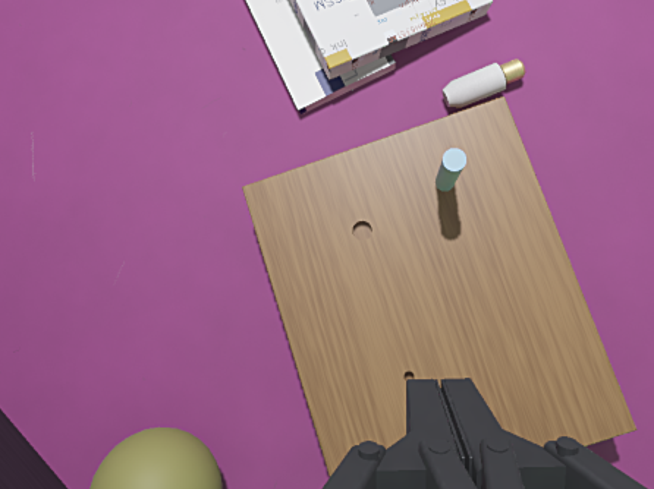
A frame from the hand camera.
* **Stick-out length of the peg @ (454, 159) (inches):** 2.1
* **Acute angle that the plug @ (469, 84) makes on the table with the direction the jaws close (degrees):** 20
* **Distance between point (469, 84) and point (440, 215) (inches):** 3.4
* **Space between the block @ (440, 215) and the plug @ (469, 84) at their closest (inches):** 0.4
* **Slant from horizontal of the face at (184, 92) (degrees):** 0
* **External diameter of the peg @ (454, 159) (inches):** 0.4
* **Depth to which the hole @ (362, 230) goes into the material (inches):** 0.2
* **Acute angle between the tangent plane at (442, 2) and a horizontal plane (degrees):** 9
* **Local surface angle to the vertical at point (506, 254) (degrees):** 90
